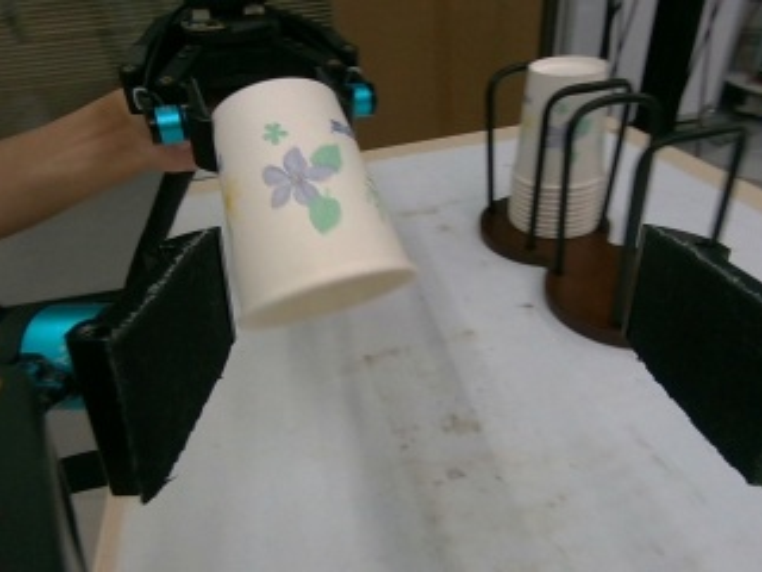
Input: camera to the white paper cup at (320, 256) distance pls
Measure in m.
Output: It's about 0.161m away.
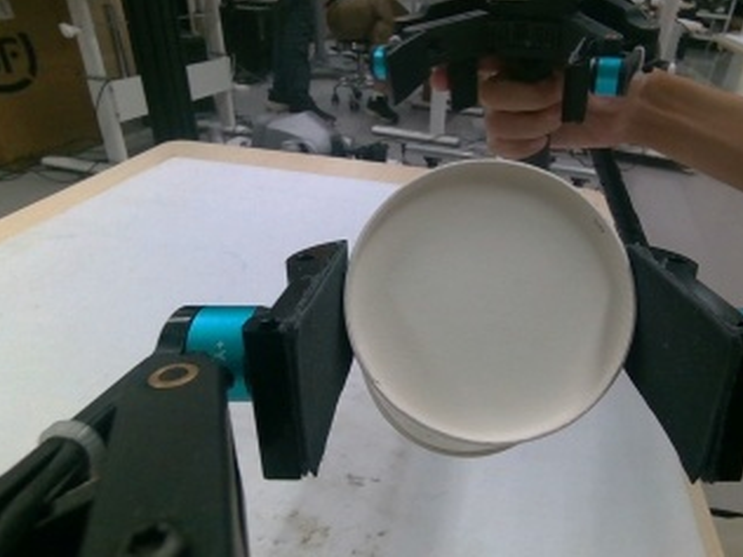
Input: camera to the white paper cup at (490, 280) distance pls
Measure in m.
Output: It's about 0.092m away.
